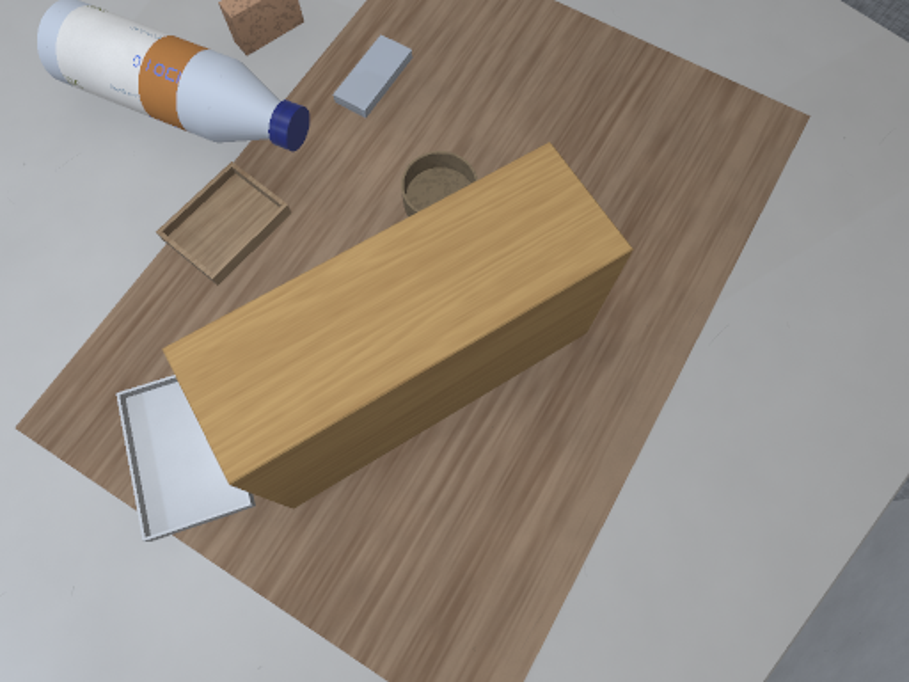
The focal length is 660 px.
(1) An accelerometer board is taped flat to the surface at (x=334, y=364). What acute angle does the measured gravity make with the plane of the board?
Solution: Approx. 90 deg.
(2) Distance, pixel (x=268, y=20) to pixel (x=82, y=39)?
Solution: Approx. 123 mm.
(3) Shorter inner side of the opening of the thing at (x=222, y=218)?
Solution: Approx. 47 mm.
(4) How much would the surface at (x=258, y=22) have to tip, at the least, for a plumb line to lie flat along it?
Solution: Approx. 0 deg.
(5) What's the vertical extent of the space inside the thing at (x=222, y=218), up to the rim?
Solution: Approx. 8 mm.
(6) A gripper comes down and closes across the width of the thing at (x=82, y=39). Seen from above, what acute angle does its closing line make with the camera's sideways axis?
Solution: Approx. 66 deg.
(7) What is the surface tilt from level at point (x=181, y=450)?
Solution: Approx. 0 deg.
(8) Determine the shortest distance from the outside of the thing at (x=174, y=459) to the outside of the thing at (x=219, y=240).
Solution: Approx. 55 mm.
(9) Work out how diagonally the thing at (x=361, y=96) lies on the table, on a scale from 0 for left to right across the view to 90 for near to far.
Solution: Approx. 59 deg.
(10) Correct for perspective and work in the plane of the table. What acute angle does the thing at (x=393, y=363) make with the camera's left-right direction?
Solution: Approx. 31 deg.
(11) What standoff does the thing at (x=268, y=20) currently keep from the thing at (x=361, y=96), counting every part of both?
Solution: Approx. 61 mm.
